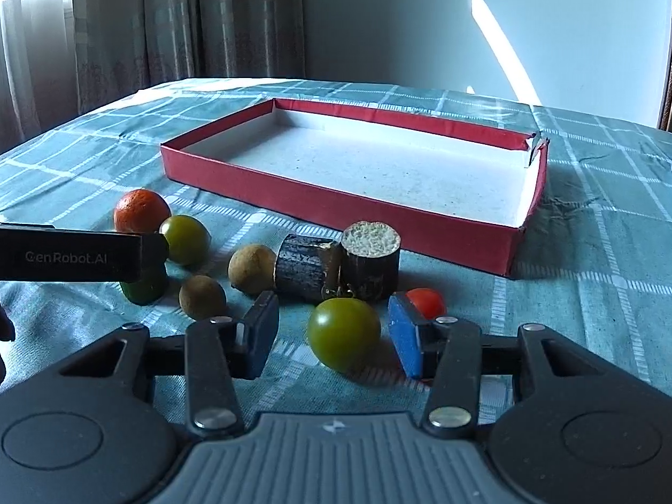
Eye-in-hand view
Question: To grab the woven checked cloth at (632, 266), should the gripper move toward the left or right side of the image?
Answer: right

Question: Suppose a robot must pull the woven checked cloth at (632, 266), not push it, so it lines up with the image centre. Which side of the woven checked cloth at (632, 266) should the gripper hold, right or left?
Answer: left

